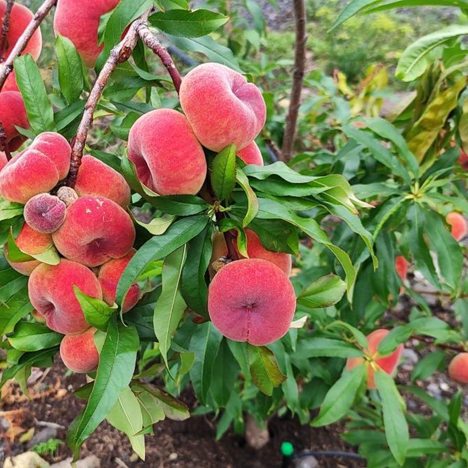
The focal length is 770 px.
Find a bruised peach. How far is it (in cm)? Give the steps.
Location: (222, 106)
Edges: (189, 72), (252, 138)
Apparent size = √((252 − 189)² + (138 − 72)²) = 91 px
True size ≈ 6.4 cm
Depth = focal length × true size / apparent size = 770 × 6.4 / 91 = 54.2 cm
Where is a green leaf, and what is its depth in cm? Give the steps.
Location: (105, 380)
Edges: (74, 457), (130, 326)
Apparent size = √((130 − 74)² + (457 − 326)²) = 142 px
True size ≈ 10.0 cm
Depth = focal length × true size / apparent size = 770 × 10.0 / 142 = 54.2 cm
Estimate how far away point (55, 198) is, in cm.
53.0
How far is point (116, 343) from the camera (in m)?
0.55
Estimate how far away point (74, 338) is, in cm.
60.6
